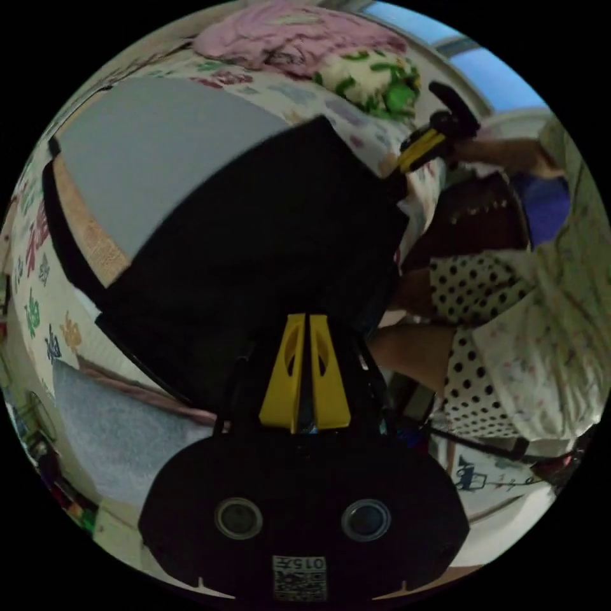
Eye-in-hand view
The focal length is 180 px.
Please tell me the depth of the spot at (308, 288) as seen from the camera. I need it in centimeters. A rough figure will do.
Answer: 30 cm.
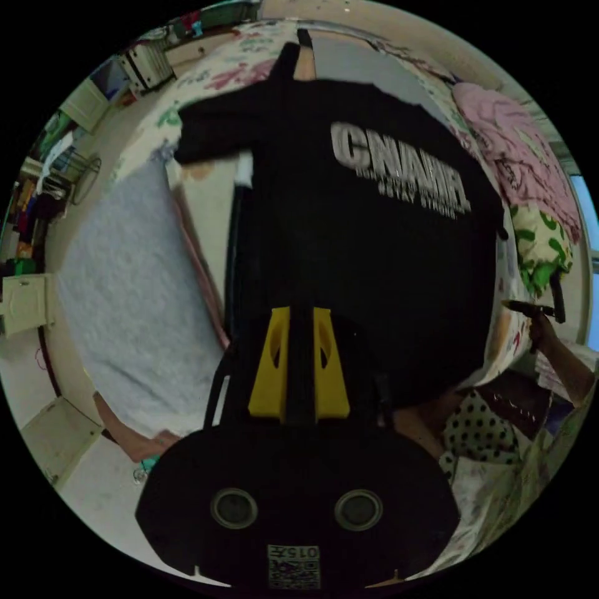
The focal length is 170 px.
Please tell me the depth of the spot at (173, 413) as seen from the camera. I need it in centimeters. A rough figure will do.
Answer: 15 cm.
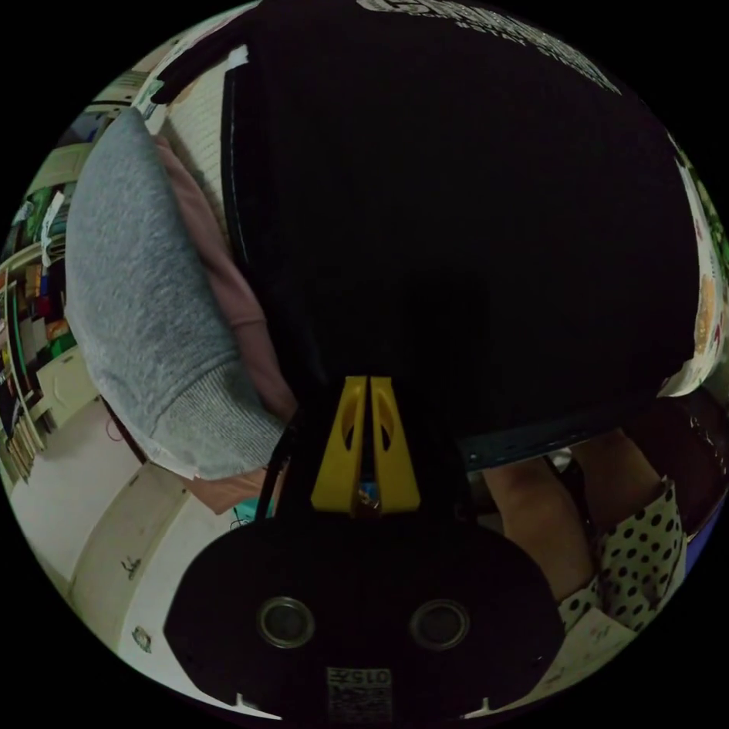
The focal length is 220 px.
Please tell me the depth of the spot at (217, 297) as seen from the camera. I need it in centimeters. A rough figure will do.
Answer: 12 cm.
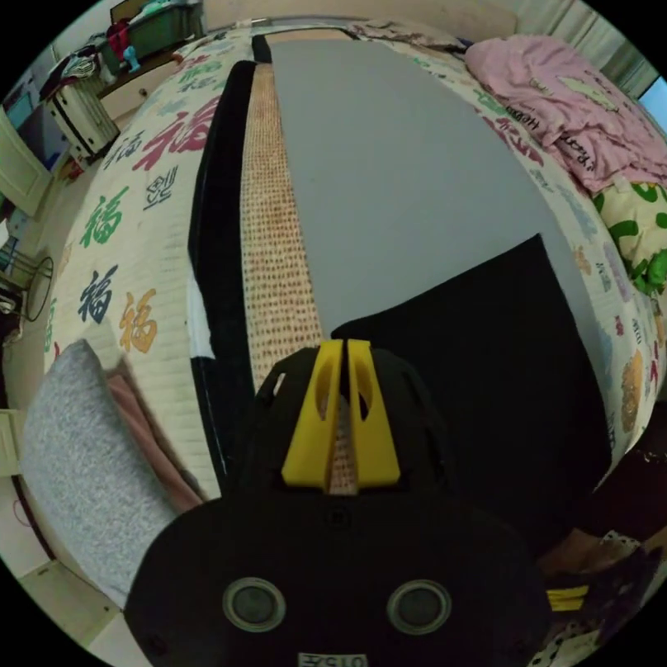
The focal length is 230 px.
Please tell me the depth of the spot at (240, 409) as seen from the camera. I need it in centimeters. A rough figure will do.
Answer: 18 cm.
